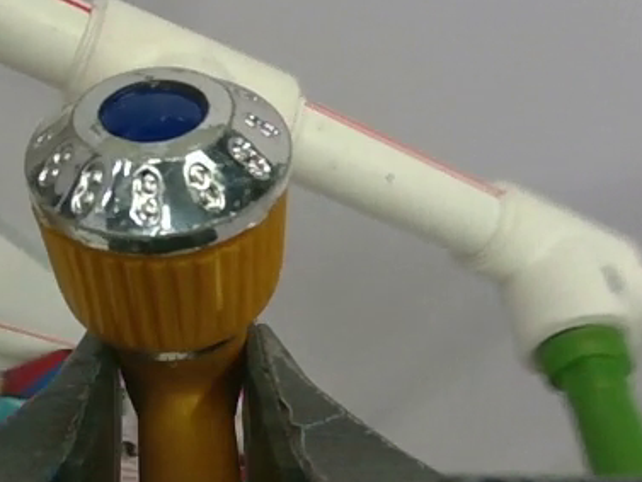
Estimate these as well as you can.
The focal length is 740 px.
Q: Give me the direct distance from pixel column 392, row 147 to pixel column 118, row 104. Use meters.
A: Taking depth into account, pixel column 392, row 147 and pixel column 118, row 104 are 0.133 metres apart.
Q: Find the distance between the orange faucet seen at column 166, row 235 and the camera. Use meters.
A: The photo places the orange faucet seen at column 166, row 235 at a depth of 0.095 metres.
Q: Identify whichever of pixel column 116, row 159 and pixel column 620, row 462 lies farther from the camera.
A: In this photo, of pixel column 116, row 159 and pixel column 620, row 462, the more distant one is pixel column 620, row 462.
